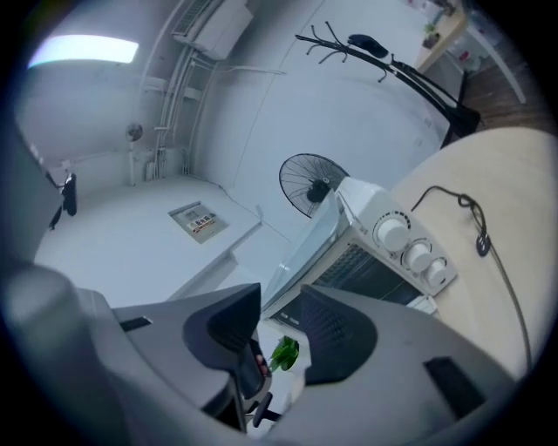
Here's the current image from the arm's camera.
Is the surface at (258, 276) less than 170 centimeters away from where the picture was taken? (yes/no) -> yes
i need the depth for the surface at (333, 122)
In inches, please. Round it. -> 44 inches
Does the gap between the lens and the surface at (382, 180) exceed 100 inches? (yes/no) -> no
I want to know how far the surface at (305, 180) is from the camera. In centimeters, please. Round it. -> 112 centimeters
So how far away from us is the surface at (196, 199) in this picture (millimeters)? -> 1532 millimeters
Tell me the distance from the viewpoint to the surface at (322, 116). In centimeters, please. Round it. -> 114 centimeters
